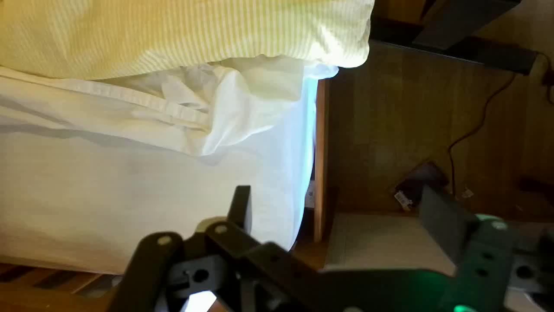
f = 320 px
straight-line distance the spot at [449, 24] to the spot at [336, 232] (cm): 71.3
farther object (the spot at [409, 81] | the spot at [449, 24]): spot at [409, 81]
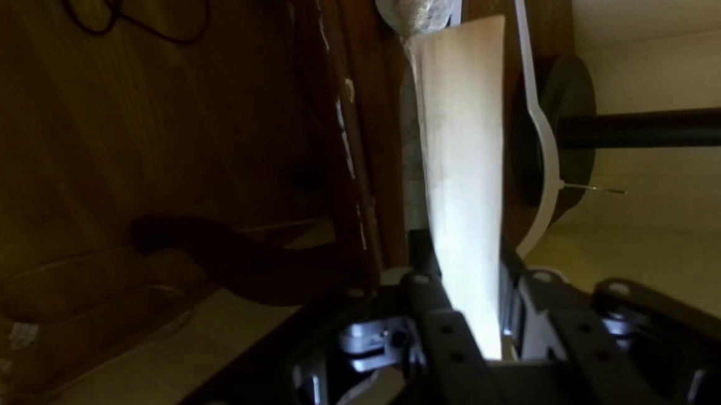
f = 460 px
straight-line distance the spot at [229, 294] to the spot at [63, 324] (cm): 22.1
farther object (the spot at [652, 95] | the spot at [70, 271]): spot at [70, 271]
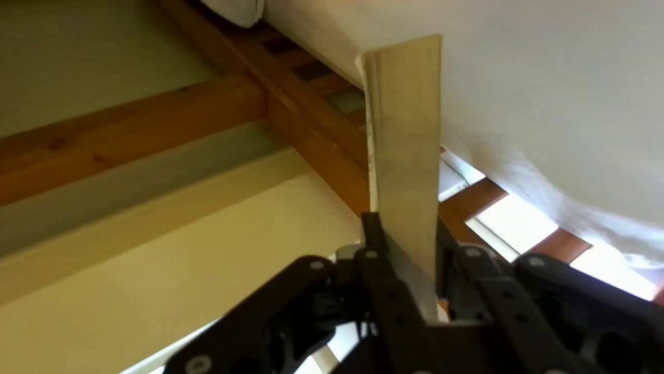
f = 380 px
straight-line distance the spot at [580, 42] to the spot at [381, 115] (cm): 24.4
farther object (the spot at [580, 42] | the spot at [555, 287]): spot at [580, 42]
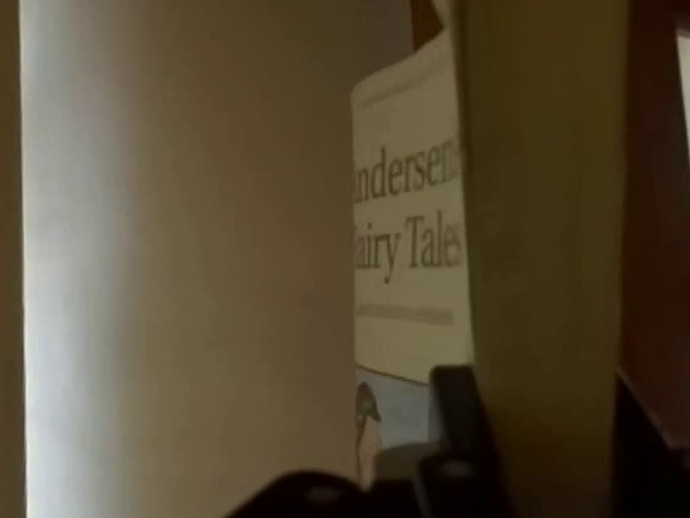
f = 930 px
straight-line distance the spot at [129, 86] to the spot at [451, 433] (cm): 19.4
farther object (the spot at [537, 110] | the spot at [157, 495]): spot at [157, 495]
